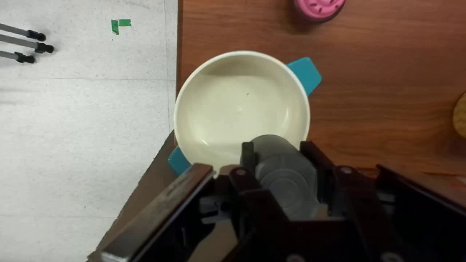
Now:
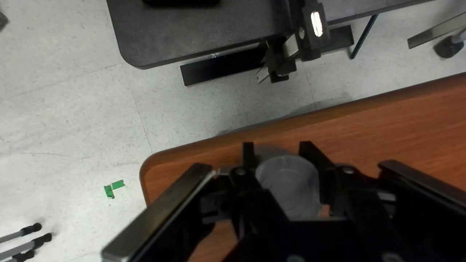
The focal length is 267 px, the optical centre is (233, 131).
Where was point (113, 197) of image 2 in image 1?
[117, 33]
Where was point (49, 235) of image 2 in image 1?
[51, 47]
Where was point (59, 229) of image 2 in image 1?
[61, 46]
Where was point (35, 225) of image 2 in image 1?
[40, 34]
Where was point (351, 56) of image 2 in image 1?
out of view
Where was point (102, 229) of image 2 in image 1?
[101, 60]
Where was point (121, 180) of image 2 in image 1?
[129, 20]
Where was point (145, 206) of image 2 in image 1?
[144, 53]
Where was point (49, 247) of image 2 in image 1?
[49, 60]
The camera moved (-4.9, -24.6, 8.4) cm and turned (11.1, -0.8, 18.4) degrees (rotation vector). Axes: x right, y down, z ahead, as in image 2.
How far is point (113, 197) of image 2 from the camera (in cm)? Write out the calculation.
Match in image 1: (117, 33)
Lens distortion: small
Corrected for the turn = (117, 33) rotated by (-11.1, 0.8, -18.4) degrees = (110, 126)
Shift in y = 126 - 197 = -71 px
Pixels from centre = 126 - 131 = -5 px
Depth = (focal length * move down - pixels from centre * move ahead) / shift = (267 * (-24.6) - (-5) * 8.4) / (-71) = (-6568.2 - (-42)) / (-71) = -6526.2 / (-71) = 91.9 cm
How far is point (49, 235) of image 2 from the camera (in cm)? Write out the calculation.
Match in image 1: (51, 47)
Lens distortion: small
Corrected for the turn = (51, 47) rotated by (-11.1, 0.8, -18.4) degrees = (51, 159)
Shift in y = 159 - 235 = -76 px
Pixels from centre = 159 - 131 = 28 px
Depth = (focal length * move down - pixels from centre * move ahead) / shift = (267 * (-24.6) - 28 * 8.4) / (-76) = (-6568.2 - 235.2) / (-76) = -6803.4 / (-76) = 89.5 cm
